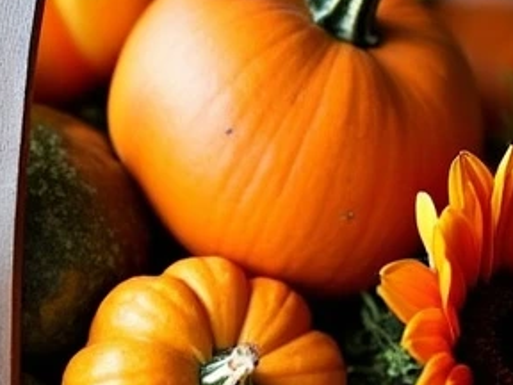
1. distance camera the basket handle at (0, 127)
99.8 centimetres
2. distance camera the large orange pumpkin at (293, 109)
106.3 centimetres
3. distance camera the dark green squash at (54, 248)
106.2 centimetres
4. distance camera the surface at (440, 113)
108.2 centimetres
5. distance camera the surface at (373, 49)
108.9 centimetres
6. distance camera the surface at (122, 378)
101.0 centimetres
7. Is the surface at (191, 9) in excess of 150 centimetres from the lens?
no
